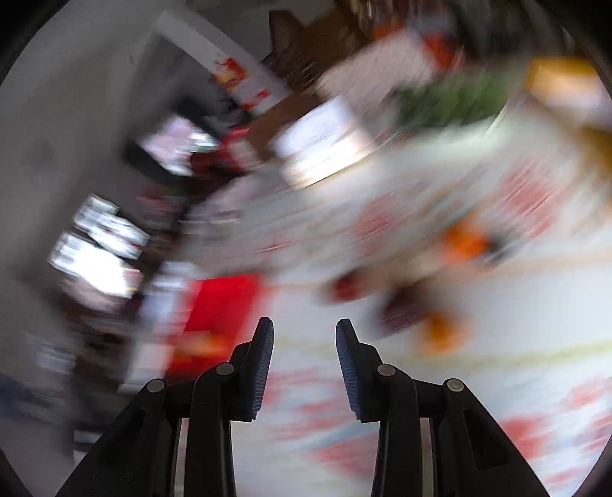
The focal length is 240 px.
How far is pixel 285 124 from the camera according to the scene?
80.7 cm

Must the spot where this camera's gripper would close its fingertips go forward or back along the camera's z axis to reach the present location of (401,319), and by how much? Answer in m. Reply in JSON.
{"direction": "forward", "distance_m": 0.046}

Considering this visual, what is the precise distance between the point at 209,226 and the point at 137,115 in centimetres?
546.6

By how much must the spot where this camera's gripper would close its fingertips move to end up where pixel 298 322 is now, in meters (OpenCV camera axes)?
(-0.005, 0.027, 0.122)

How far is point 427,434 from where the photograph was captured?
0.361 feet

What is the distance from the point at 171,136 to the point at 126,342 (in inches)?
191.32

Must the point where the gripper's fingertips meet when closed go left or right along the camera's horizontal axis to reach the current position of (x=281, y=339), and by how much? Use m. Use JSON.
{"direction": "left", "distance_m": 0.025}

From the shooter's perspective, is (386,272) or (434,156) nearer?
(386,272)

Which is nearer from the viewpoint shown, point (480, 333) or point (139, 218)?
point (480, 333)

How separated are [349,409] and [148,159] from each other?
20.225 feet

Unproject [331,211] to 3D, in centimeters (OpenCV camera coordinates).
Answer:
(4.1, -7.5, 32.6)

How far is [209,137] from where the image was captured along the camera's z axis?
201.37 inches

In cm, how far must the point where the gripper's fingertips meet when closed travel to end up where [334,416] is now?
9.8

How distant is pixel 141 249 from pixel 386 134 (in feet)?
17.86

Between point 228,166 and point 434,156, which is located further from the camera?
point 228,166

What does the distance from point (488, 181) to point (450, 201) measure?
5.2cm

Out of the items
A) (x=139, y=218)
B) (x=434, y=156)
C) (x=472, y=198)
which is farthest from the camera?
(x=139, y=218)

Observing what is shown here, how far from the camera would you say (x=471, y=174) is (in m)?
0.19

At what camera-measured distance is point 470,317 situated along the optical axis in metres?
0.14

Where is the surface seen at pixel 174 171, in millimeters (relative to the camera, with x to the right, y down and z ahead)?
(-3128, -2268, 4798)

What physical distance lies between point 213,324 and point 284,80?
3.35 metres

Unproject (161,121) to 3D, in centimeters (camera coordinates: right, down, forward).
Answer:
(-356.5, -359.4, 432.7)

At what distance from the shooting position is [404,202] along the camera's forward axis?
24.1 cm

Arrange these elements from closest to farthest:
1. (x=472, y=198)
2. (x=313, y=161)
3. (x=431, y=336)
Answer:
(x=431, y=336) → (x=472, y=198) → (x=313, y=161)

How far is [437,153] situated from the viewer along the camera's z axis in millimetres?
241

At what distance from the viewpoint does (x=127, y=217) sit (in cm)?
409.6

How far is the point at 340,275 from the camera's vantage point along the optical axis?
247 mm
